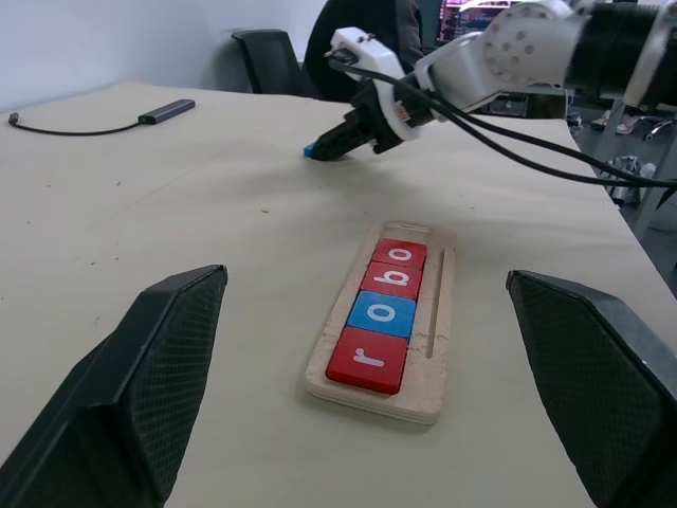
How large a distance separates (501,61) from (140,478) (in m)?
0.350

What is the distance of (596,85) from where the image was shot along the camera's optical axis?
11.55 inches

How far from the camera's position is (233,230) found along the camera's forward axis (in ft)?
1.101

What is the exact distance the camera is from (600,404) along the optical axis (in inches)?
2.67

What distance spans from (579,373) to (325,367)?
145 millimetres

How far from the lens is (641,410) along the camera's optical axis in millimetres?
61

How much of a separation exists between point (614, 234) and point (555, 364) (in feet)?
1.064

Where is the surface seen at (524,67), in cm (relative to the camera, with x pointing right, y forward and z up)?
(14.1, 31.0, 14.3)

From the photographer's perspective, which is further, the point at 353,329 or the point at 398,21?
the point at 398,21

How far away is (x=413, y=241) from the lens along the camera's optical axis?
1.022 ft

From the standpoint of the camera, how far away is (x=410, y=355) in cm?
21.0

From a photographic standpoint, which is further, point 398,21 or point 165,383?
point 398,21

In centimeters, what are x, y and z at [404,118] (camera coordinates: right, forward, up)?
(6.1, 37.4, 12.5)

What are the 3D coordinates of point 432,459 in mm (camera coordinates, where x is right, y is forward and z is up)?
(40, 175, -86)

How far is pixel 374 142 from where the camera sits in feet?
1.369

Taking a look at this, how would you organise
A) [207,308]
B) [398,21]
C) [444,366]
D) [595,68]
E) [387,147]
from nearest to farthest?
[207,308] < [444,366] < [595,68] < [387,147] < [398,21]

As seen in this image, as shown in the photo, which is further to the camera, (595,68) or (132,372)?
(595,68)

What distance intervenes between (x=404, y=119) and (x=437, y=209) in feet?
0.285

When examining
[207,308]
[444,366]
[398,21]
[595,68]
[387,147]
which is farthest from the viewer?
[398,21]

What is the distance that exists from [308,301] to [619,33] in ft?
0.889

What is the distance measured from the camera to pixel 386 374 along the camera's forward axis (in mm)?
195

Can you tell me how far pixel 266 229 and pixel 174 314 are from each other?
27.0 cm

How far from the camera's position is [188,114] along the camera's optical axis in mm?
637
